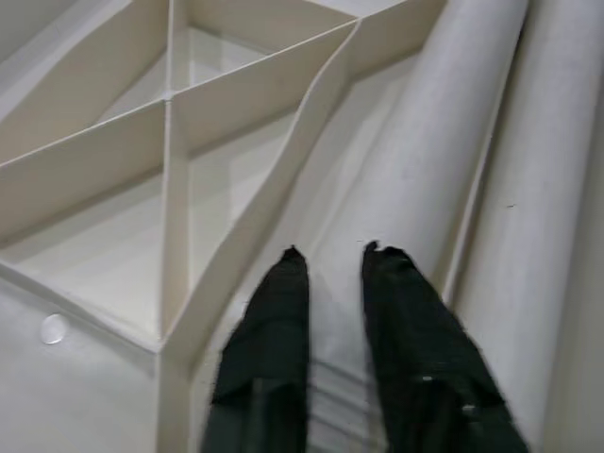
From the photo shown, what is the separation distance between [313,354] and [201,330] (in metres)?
0.05

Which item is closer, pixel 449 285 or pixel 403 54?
pixel 449 285

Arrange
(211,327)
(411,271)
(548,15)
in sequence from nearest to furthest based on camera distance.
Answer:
(411,271), (211,327), (548,15)

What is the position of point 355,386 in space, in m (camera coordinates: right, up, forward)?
(0.011, -0.036, 0.084)

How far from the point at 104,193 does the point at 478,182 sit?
0.15 metres

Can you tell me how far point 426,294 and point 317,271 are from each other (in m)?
0.03

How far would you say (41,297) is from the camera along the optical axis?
0.442 ft

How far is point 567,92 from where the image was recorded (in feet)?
0.49

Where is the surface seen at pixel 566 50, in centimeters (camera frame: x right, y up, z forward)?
(11.0, 7.3, 15.9)

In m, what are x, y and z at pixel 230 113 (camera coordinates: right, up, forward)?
(-0.031, 0.048, 0.165)

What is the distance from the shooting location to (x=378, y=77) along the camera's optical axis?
18.8 cm

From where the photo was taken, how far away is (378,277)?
0.284 ft

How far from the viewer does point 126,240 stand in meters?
0.15

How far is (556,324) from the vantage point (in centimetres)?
10.9

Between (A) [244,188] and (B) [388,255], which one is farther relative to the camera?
(A) [244,188]

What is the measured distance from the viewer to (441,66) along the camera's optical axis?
142 millimetres

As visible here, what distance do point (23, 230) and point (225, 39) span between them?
137mm

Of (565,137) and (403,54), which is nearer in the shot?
(565,137)

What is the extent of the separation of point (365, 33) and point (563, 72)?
83mm

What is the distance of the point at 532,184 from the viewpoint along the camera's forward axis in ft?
0.43

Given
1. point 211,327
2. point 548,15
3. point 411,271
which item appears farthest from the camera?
point 548,15

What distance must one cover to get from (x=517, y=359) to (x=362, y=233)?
0.05m

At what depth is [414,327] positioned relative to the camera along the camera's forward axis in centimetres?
6.7
